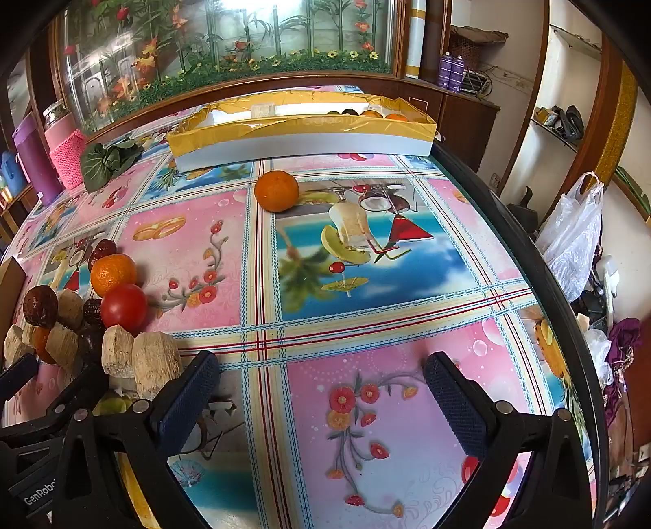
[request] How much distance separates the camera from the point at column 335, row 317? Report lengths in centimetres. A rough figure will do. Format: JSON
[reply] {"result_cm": 13}
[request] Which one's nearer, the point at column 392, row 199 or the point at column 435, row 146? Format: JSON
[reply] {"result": "point at column 392, row 199"}
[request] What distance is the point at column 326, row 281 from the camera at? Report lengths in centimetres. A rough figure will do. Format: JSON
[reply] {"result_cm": 14}
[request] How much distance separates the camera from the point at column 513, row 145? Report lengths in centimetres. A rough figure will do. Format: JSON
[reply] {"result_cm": 89}
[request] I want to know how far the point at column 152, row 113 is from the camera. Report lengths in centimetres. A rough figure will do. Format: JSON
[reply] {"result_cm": 79}
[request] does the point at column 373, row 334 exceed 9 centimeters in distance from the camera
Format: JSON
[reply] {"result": true}
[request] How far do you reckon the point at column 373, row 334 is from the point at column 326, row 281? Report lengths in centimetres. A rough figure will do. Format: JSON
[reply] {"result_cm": 4}
